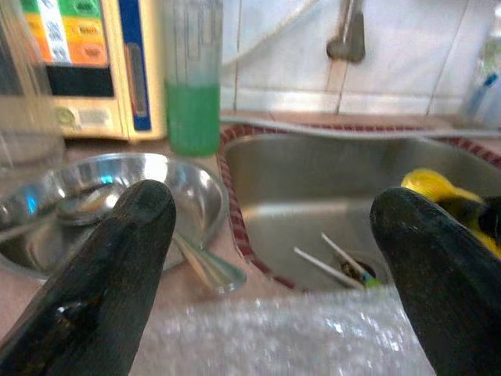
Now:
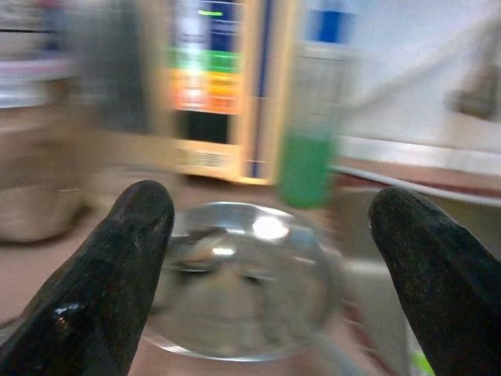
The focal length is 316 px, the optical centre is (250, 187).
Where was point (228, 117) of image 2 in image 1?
[102, 69]
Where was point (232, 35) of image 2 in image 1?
out of view
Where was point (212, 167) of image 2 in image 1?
[96, 125]
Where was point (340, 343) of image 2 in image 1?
[227, 259]
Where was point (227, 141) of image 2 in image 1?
[104, 95]
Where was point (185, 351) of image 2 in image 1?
hidden
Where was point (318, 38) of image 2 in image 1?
out of view
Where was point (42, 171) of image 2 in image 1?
out of view
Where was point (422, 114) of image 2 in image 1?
[302, 62]
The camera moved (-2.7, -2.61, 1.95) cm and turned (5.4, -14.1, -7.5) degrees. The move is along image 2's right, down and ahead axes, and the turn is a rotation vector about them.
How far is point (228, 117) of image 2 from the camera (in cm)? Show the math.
In image 1: (102, 69)
Lens distortion: small
With the camera's turn undone = (102, 69) rotated by (-5.4, 14.1, 7.5) degrees = (204, 97)
Parallax in x = 204 − 228 = -24 px
Pixels from centre = 204 − 250 = -46 px
Depth = (focal length × move right − pixels from centre × move ahead) / parallax = (316 × (-2.7) − (-46) × 1.95) / (-24) = (-853.2 − (-89.7)) / (-24) = -763.5 / (-24) = 31.8 cm
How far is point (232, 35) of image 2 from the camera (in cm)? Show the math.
In image 1: out of view, so can't triangulate
Depth by eye ≈ 28.7 cm
